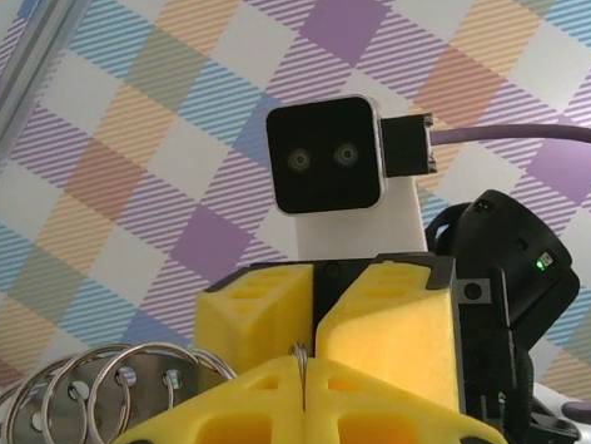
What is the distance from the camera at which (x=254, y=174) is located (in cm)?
66.9

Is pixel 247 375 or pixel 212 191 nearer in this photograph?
pixel 247 375

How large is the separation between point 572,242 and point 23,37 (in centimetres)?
77.9

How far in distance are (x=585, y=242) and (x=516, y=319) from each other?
1.642ft

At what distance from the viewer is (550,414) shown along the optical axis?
28.1cm

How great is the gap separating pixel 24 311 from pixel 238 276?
26.85 inches

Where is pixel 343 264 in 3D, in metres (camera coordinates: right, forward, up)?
(0.017, 0.177, -0.015)

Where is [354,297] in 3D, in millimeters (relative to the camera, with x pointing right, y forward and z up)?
(14, 114, -17)

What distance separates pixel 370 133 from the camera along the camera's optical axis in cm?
18.0

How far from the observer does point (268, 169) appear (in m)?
0.67

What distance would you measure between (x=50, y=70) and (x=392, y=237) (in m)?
0.64

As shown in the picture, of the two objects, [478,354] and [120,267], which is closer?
[478,354]

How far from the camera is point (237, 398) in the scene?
76 mm

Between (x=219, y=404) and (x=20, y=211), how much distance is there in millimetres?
728

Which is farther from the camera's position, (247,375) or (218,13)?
(218,13)

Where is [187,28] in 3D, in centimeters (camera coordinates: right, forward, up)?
(-14.5, 64.8, 26.0)

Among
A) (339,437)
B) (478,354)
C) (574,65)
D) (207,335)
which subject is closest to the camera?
(339,437)

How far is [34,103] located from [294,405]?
2.381 ft

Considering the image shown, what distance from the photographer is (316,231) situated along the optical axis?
199 mm

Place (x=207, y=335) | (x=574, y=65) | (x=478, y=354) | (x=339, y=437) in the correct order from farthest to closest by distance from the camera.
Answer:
(x=574, y=65), (x=478, y=354), (x=207, y=335), (x=339, y=437)

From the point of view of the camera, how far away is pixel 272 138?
189 millimetres

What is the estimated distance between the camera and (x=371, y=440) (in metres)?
0.07

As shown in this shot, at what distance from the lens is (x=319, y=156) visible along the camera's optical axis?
0.19 metres
